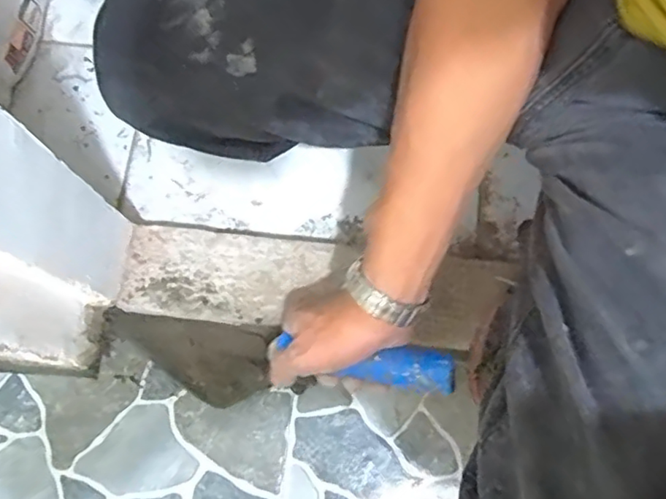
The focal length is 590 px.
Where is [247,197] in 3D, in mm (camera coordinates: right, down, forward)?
(-95, -58, 650)

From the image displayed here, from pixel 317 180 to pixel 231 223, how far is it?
4.19 inches

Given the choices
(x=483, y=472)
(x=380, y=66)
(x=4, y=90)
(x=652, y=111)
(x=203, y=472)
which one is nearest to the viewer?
(x=483, y=472)

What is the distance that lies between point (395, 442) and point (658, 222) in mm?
346

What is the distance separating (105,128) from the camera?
2.247 feet

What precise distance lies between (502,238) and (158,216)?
0.380 metres

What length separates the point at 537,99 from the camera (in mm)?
383

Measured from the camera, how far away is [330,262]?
0.574 m

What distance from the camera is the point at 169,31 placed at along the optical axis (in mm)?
416

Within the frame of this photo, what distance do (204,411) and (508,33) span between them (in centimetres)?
42.6

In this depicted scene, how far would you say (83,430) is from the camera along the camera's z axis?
0.563 meters

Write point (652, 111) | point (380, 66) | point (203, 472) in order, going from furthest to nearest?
point (203, 472) > point (380, 66) > point (652, 111)

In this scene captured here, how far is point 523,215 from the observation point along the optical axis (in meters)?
0.637

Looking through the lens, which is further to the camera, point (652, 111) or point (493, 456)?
point (652, 111)

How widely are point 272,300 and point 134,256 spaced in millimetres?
144

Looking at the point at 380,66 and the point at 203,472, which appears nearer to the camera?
the point at 380,66

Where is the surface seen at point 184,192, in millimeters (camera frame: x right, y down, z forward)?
(-168, -64, 660)

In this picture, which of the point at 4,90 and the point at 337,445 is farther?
the point at 4,90

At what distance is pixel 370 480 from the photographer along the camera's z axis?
547 millimetres

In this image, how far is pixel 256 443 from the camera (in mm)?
556

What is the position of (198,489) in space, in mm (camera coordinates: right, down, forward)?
(-127, 226, 549)

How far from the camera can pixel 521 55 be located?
345mm

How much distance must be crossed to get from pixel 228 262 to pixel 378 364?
0.197m
